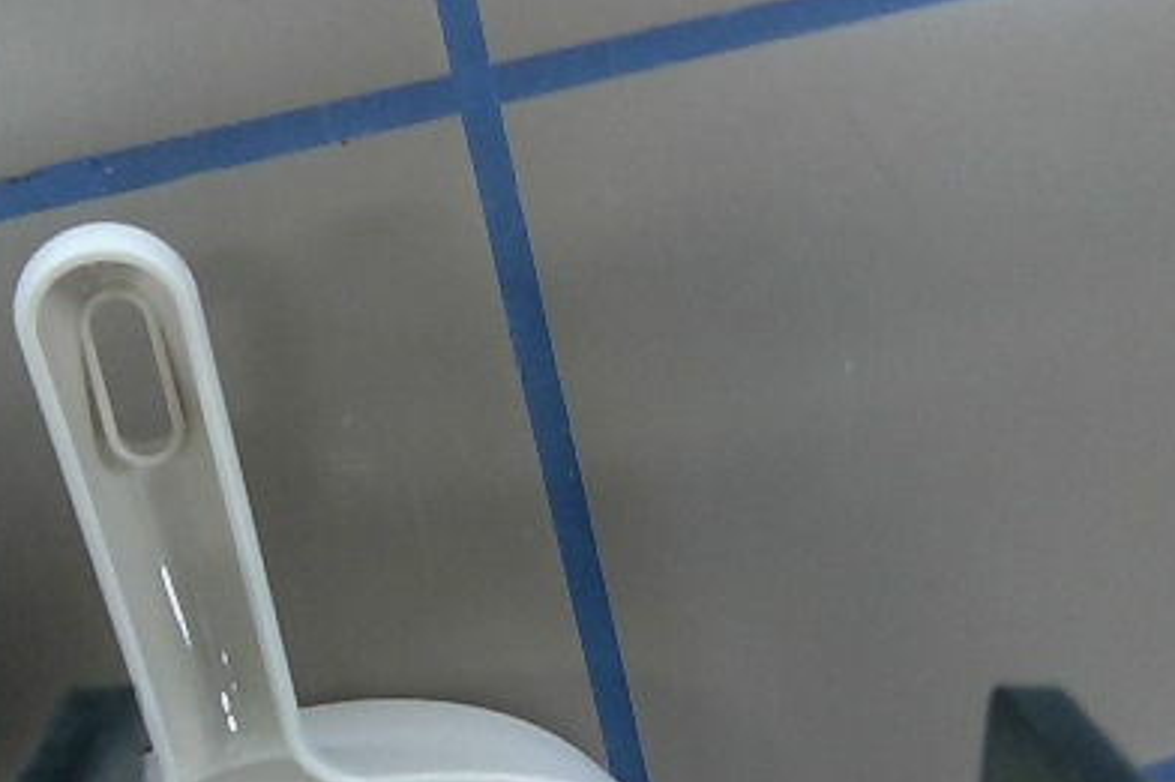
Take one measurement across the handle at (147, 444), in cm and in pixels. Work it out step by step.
Actual size ≈ 13.7 cm
Edges: (81, 226), (243, 762)
Apparent size = √((243 − 81)² + (762 − 226)²) = 560 px
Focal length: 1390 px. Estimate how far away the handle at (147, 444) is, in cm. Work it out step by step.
Depth = focal length × actual size ÷ apparent size = 1390 × 13.7 ÷ 560 = 34.0 cm
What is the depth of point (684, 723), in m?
0.369
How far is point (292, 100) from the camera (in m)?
0.322
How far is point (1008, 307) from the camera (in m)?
0.361
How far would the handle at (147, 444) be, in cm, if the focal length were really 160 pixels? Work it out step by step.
Depth = focal length × actual size ÷ apparent size = 160 × 13.7 ÷ 560 = 3.9 cm
